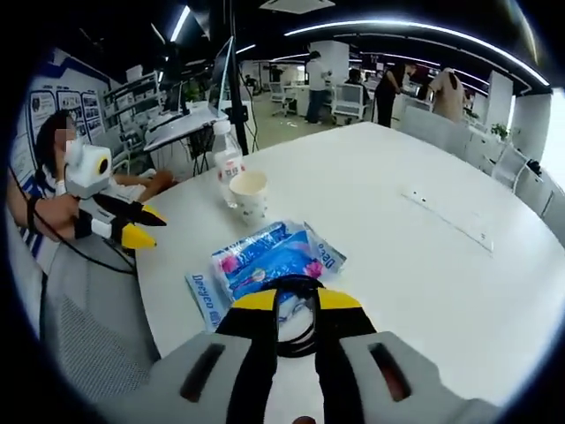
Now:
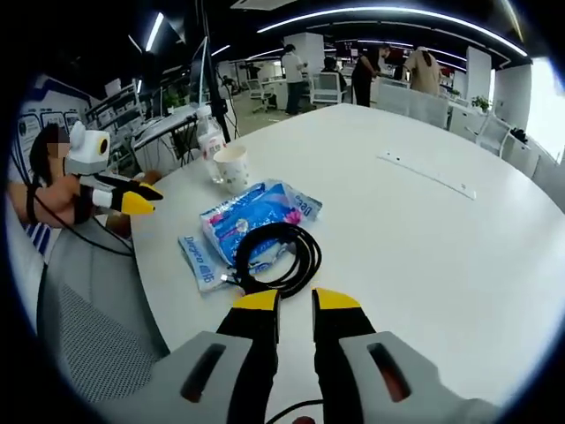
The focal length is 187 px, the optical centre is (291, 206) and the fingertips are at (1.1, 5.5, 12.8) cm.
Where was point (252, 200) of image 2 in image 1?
[272, 247]
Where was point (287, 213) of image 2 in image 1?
[308, 263]
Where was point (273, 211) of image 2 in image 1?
[293, 260]
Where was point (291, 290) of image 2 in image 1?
[305, 351]
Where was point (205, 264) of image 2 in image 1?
[215, 310]
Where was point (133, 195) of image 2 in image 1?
[134, 228]
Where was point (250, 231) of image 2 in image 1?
[266, 282]
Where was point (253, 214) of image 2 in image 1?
[272, 263]
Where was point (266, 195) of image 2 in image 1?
[287, 242]
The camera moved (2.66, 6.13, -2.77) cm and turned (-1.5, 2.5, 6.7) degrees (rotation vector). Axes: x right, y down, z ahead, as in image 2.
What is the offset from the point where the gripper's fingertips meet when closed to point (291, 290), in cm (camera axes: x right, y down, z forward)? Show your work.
Same point in image 1: (305, 351)
Lens distortion: too large to triangulate
Estimated depth ~ 19.9 cm
Right of the camera ~ 0.1 cm
Down from the camera ~ 9.5 cm
From the fingertips = (right, down, depth) - fingertips = (0.1, 9.5, 19.9) - (1.1, 5.5, 12.8) = (-1.0, 4.0, 7.1) cm
Between the fingers? no
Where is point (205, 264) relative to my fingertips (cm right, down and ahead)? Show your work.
Same point in image 1: (215, 310)
Lens distortion: too large to triangulate
Estimated depth ~ 23.1 cm
Right of the camera ~ -11.9 cm
Down from the camera ~ 8.0 cm
From the fingertips = (right, down, depth) - fingertips = (-11.9, 8.0, 23.1) - (1.1, 5.5, 12.8) = (-13.0, 2.5, 10.3) cm
Between the fingers? no
